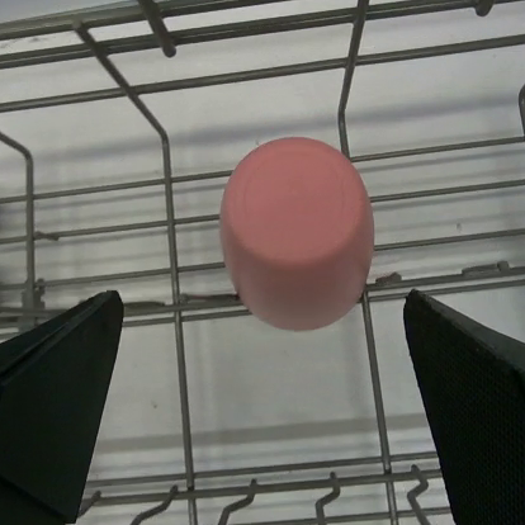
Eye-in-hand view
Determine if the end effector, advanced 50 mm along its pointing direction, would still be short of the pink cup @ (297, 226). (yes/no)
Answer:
No.
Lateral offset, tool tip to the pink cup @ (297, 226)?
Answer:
1.4 cm to the right.
